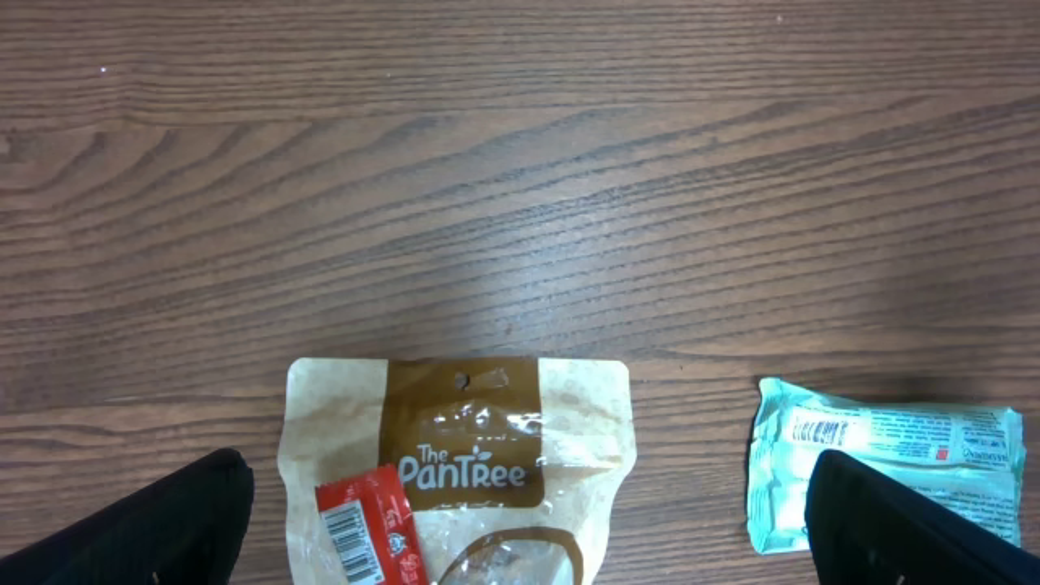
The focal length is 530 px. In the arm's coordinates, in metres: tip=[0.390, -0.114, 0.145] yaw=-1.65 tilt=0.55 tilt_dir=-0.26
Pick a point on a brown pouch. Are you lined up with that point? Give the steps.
Brown pouch: at (459, 439)
Where the gripper would land: (485, 395)
Gap right in the image: about -0.011 m
Gap up in the image: about -0.018 m
Image right, in the arm's axes = (cos(yaw), sin(yaw)) = (cos(-1.65), sin(-1.65)) = (-0.079, -0.997)
Image up, in the arm's axes = (-sin(yaw), cos(yaw)) = (0.997, -0.079)
Move = gap right * image right + gap up * image up = -0.011 * (-0.079, -0.997) + (-0.018) * (0.997, -0.079) = (-0.017, 0.012) m
Target = tip + move = (0.390, -0.114) + (-0.017, 0.012) = (0.373, -0.102) m
Length of the move = sqrt((-0.017)^2 + 0.012^2) = 0.021 m
Lined up (within 0.02 m)? 0.021 >= 0.02, so no
